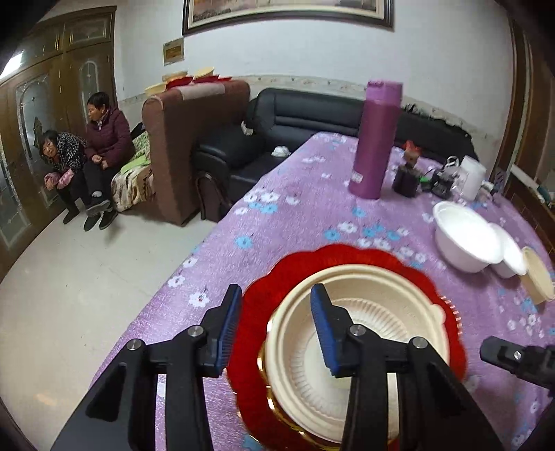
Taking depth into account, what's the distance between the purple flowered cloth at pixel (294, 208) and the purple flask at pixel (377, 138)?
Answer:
18.4 centimetres
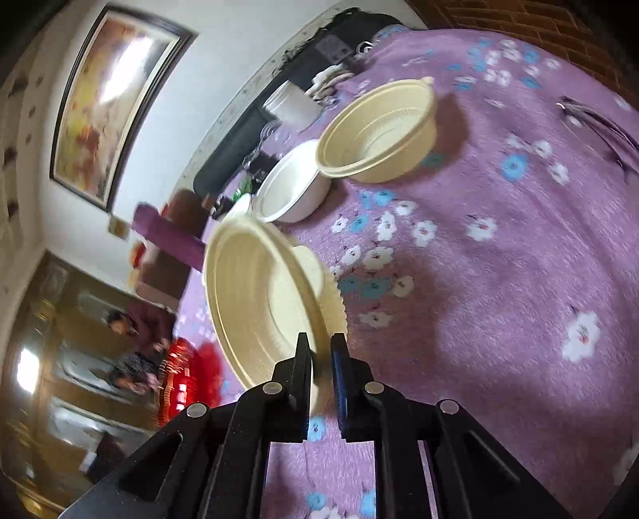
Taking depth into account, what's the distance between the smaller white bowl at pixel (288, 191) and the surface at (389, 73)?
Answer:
29.4 centimetres
